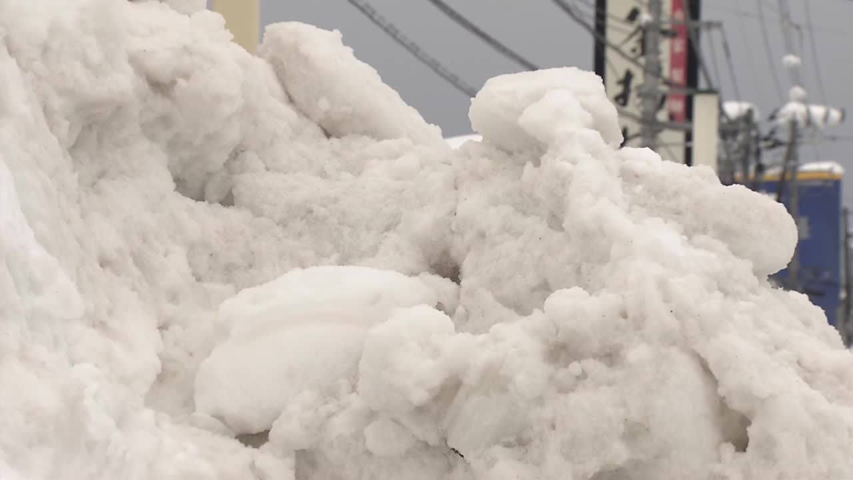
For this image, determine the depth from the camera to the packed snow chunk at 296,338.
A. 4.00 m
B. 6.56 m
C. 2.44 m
C.
